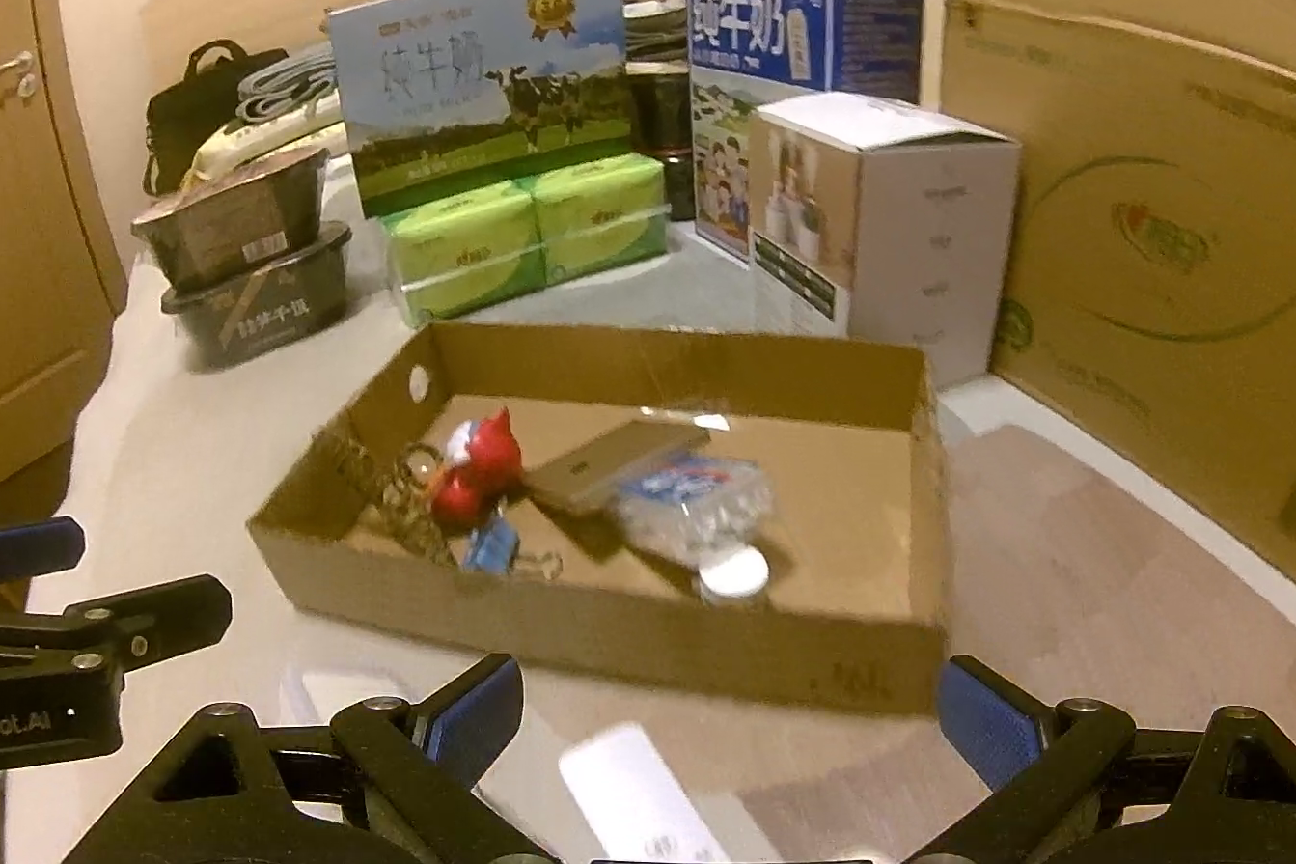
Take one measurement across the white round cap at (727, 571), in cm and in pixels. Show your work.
Physical size: about 3.3 cm
Endpoints: (696, 571), (770, 571)
Size in the image = 770 - 696 = 74 px
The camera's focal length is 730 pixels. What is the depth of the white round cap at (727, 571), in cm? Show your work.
Distance = focal length * physical size / size in the image = 730 * 3.3 / 74 = 32.6 cm
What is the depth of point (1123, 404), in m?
0.419
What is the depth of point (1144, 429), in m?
0.411
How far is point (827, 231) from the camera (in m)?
0.407
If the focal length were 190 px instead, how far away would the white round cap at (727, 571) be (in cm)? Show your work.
Distance = focal length * physical size / size in the image = 190 * 3.3 / 74 = 8.5 cm
